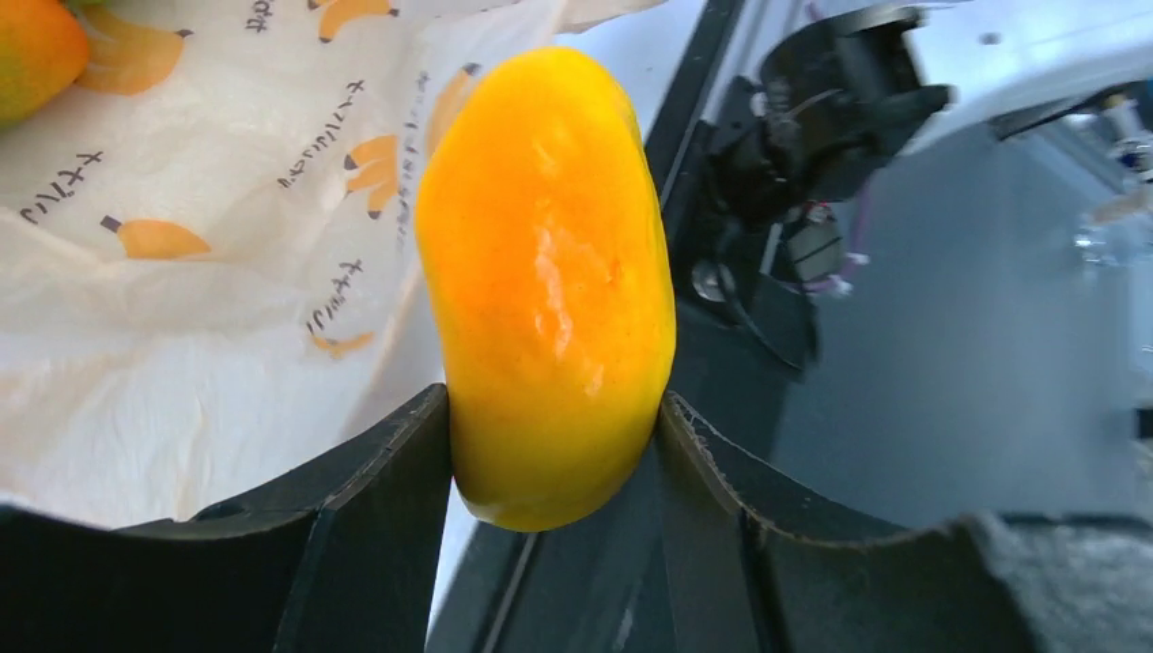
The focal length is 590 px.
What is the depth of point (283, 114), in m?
0.324
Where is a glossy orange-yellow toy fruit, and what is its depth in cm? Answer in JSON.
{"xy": [544, 272], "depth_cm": 12.4}
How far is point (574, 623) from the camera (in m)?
0.313
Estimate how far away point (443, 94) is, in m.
0.365
